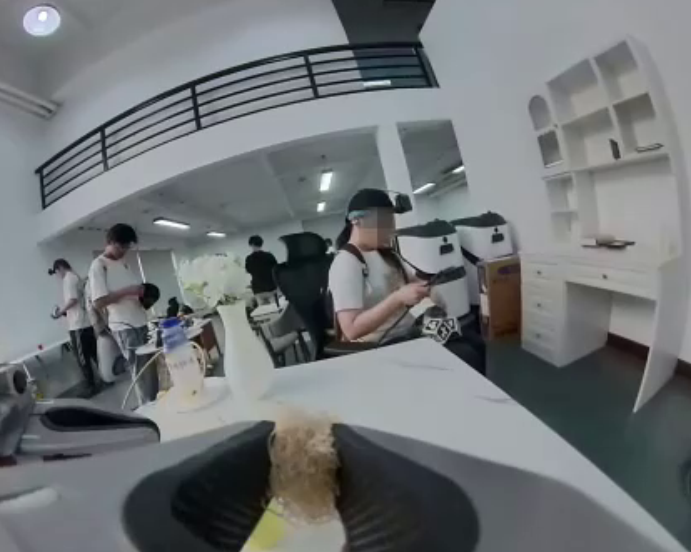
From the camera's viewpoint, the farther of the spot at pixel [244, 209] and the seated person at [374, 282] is the spot at pixel [244, 209].
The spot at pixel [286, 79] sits 2.72m from the camera.
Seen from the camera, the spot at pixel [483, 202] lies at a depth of 2.75m.
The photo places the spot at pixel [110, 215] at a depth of 3.18m.
